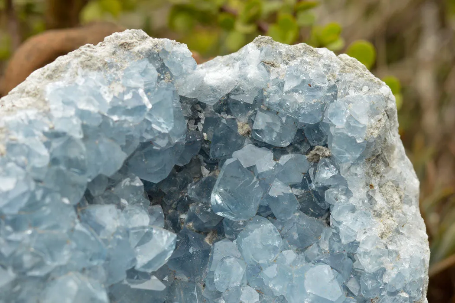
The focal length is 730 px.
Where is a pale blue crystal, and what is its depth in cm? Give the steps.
Pixel: (235, 192)
Opposite edges: (234, 159), (237, 220)
Apparent size = √((237 − 234)² + (220 − 159)²) = 61 px
True size ≈ 2.0 cm
Distance from the camera = focal length × true size ÷ apparent size = 730 × 2.0 ÷ 61 = 23.9 cm
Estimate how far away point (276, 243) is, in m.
0.236
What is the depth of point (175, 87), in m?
0.237
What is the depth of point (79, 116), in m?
0.221
